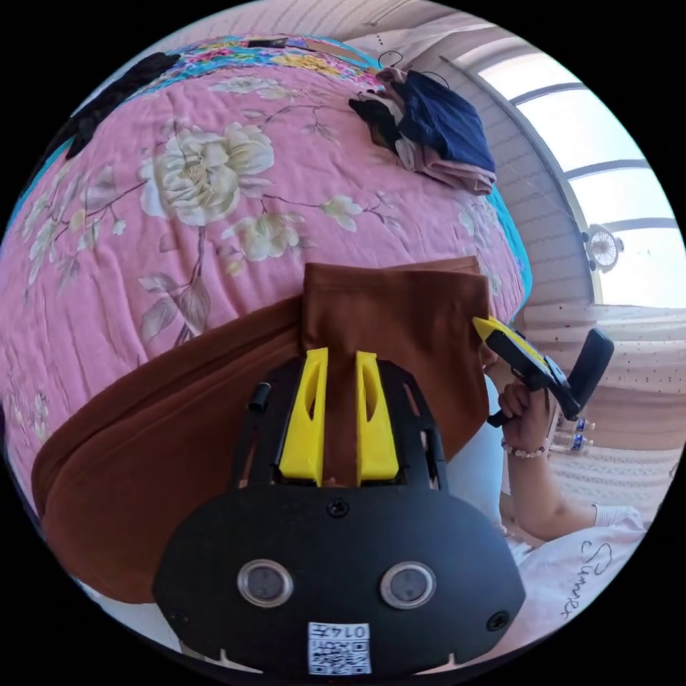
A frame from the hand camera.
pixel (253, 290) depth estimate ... 17 cm
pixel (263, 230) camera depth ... 17 cm
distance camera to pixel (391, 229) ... 24 cm
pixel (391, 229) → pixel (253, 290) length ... 20 cm
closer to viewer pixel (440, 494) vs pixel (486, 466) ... Pixel (440, 494)
